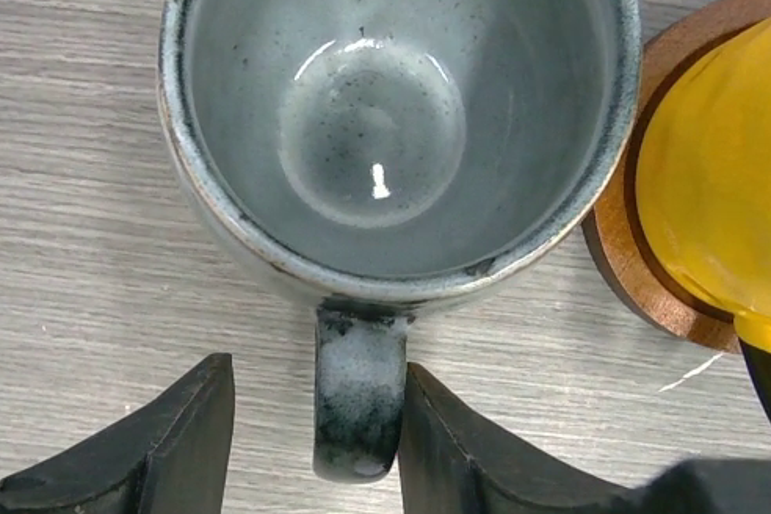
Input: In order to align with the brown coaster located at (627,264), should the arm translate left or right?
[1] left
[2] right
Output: [2] right
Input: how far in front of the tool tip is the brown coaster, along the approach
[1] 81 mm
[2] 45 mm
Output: [2] 45 mm
